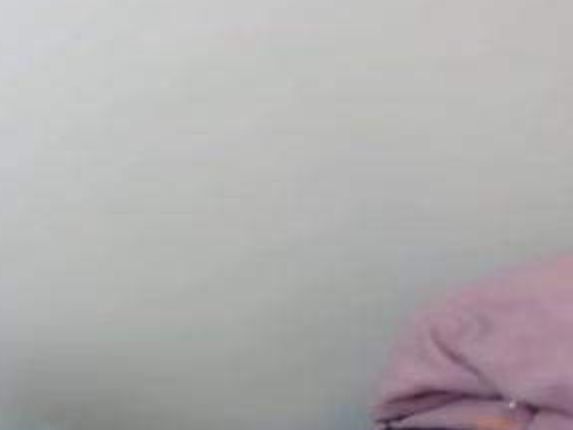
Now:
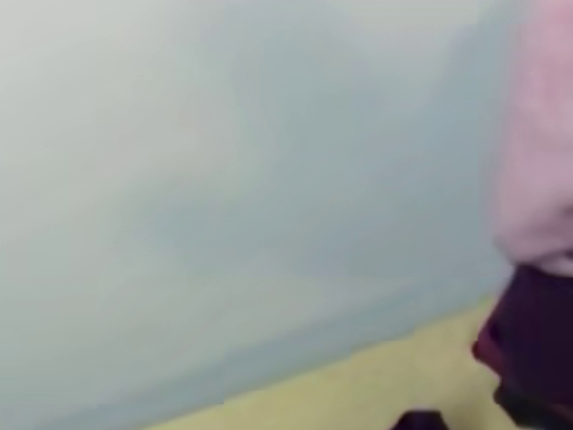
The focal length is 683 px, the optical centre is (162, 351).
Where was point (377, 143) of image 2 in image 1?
[369, 381]
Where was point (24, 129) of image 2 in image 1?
[183, 343]
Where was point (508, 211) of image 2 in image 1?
[373, 403]
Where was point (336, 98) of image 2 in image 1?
[348, 353]
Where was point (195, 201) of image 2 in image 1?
[266, 399]
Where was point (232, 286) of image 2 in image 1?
out of view
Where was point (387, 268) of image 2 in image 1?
out of view
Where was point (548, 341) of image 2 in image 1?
out of view
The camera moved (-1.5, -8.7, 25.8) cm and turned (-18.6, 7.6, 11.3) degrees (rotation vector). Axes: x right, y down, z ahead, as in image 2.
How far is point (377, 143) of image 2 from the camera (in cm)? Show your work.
Match in image 1: (369, 381)
Lens distortion: too large to triangulate
Estimated depth ~ 30.2 cm
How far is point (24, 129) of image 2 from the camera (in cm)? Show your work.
Match in image 1: (183, 343)
Lens distortion: too large to triangulate
Estimated depth ~ 29.6 cm
